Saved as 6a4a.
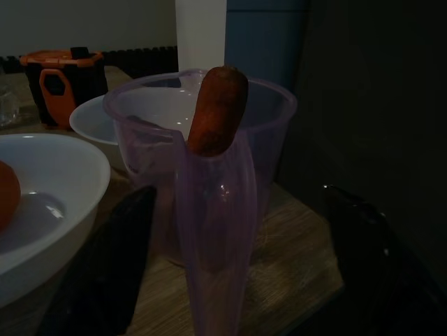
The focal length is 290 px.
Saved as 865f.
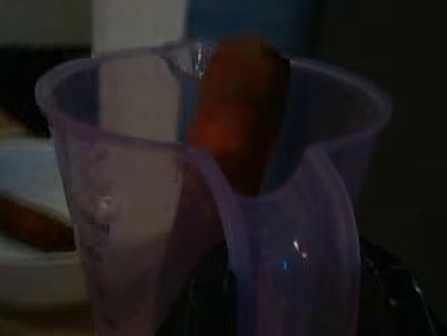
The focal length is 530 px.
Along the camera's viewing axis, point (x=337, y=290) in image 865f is 8.9 cm out.
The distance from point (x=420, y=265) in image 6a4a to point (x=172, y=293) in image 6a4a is 16.8 cm.
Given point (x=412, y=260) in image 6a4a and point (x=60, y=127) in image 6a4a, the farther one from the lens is point (x=60, y=127) in image 6a4a.
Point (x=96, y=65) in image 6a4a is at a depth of 39.2 cm.
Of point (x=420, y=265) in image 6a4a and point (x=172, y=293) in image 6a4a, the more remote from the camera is point (x=172, y=293) in image 6a4a.
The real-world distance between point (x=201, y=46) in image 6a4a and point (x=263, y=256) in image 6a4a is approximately 38.5 cm.
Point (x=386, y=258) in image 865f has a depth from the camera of 8.5 cm.
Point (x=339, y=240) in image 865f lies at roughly 9.0 cm from the camera.
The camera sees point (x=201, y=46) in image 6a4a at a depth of 48.6 cm.
